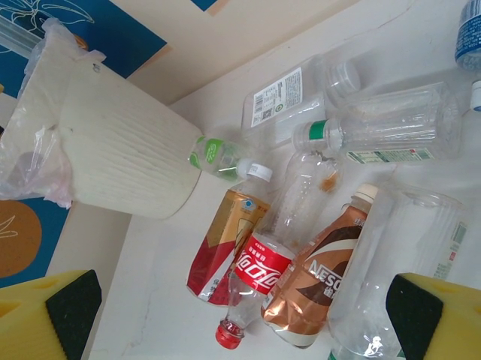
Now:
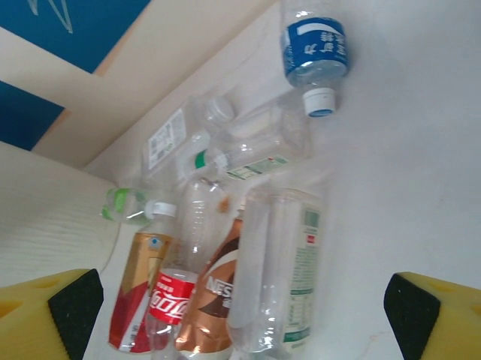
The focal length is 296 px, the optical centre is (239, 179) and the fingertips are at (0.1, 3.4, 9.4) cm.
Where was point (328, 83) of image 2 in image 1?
out of view
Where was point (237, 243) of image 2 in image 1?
[356, 234]
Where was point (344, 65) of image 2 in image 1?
out of view
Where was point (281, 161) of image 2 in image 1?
[423, 156]
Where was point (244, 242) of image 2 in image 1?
[365, 236]
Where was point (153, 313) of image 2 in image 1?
[240, 275]
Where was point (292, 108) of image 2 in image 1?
[452, 96]
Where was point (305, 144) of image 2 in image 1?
[455, 141]
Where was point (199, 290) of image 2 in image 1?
[298, 269]
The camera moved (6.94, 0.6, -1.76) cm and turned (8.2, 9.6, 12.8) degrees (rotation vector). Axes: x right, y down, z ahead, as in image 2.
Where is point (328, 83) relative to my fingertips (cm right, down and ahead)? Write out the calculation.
In image 1: out of view, so can't triangulate
Depth ≈ 29.4 cm
Right of the camera = (x - centre x) · depth / focal length = (328 - 239) · 29.4 / 296 = 8.8 cm
Down from the camera = (y - centre y) · depth / focal length = (83 - 179) · 29.4 / 296 = -9.5 cm
From the fingertips = (right, down, depth) - fingertips = (8.8, -9.5, 29.4) - (0.1, 3.4, 9.4) = (8.7, -12.9, 20.0) cm
Between the fingers? no
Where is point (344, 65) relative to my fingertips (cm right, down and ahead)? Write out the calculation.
In image 1: out of view, so can't triangulate
Depth ≈ 28.7 cm
Right of the camera ≈ 10.3 cm
Down from the camera ≈ -11.2 cm
From the fingertips = (right, down, depth) - fingertips = (10.3, -11.2, 28.7) - (0.1, 3.4, 9.4) = (10.2, -14.6, 19.3) cm
Between the fingers? no
